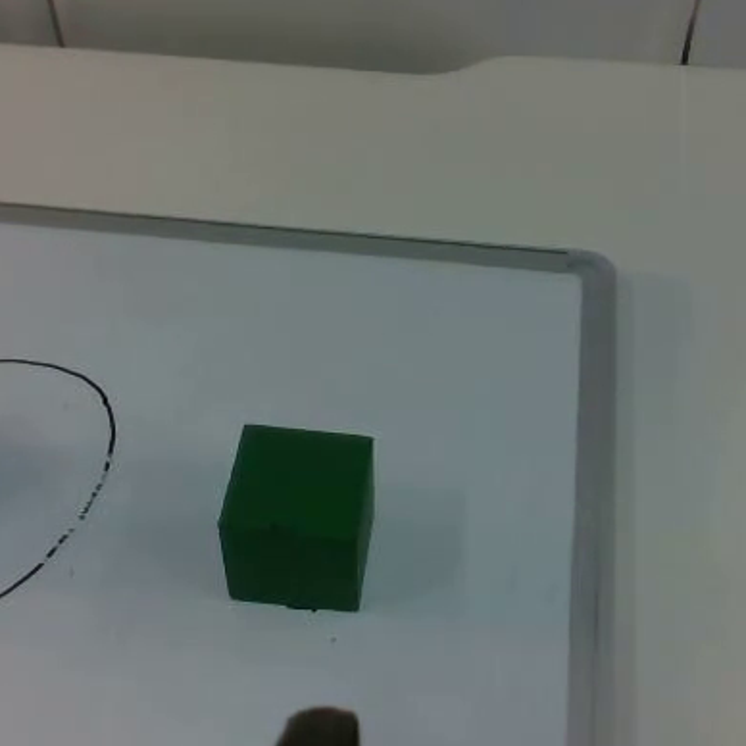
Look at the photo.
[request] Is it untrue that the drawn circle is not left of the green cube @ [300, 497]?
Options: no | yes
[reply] yes
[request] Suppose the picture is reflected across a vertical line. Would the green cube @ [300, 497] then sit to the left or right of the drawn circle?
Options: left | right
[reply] left
